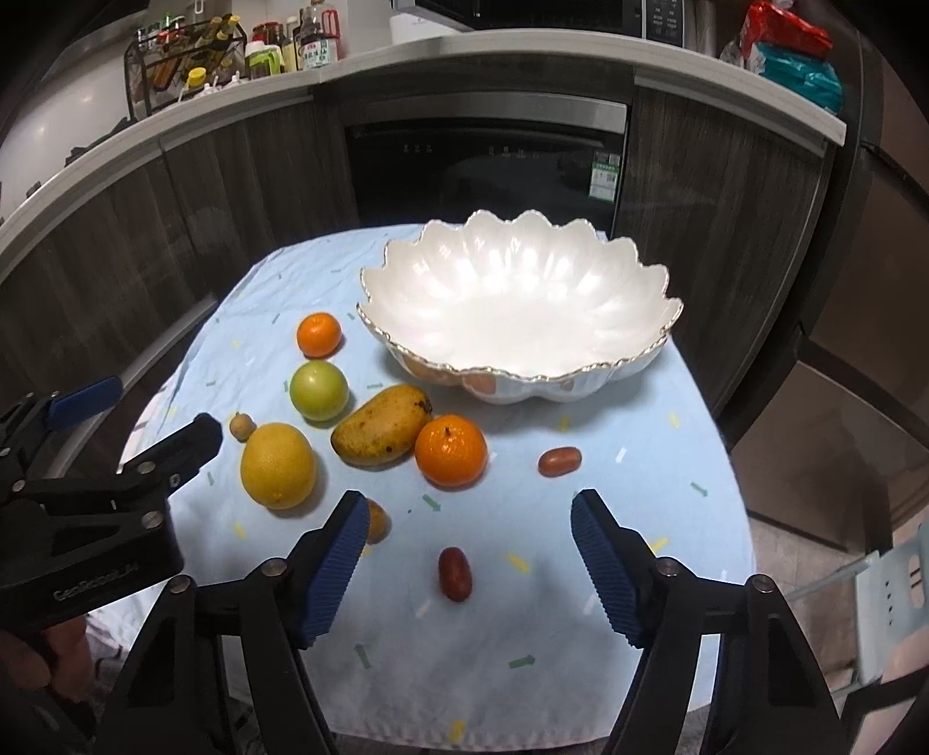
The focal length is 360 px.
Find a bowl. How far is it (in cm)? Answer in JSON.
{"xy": [508, 310], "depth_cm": 35.5}
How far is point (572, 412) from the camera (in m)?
0.27
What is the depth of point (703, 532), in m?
0.20
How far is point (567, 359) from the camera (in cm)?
30.3
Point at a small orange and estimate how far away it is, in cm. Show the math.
Position in the image: (450, 452)
Edges: (439, 417), (462, 485)
Span in pixels = sqrt((462 - 439)^2 + (485 - 417)^2) = 72 px
True span ≈ 4.6 cm
Distance from the camera = focal length * true span / span in pixels = 360 * 4.6 / 72 = 23.0 cm
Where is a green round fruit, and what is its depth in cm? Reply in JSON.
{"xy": [317, 386], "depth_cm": 25.2}
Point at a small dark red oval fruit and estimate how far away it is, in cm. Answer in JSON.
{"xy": [456, 583], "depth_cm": 17.9}
